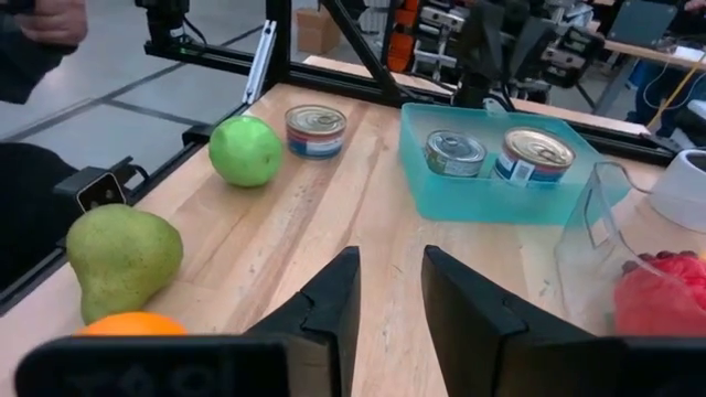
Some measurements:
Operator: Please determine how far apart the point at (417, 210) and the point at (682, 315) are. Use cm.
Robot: roughly 25.0 centimetres
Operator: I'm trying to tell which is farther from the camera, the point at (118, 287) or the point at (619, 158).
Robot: the point at (619, 158)
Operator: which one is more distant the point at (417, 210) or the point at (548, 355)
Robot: the point at (417, 210)
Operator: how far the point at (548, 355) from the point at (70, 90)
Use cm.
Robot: roughly 286.2 centimetres
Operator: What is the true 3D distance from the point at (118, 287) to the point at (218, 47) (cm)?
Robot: roughly 60.9 centimetres
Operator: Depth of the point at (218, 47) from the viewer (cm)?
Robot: roughly 72.9 centimetres
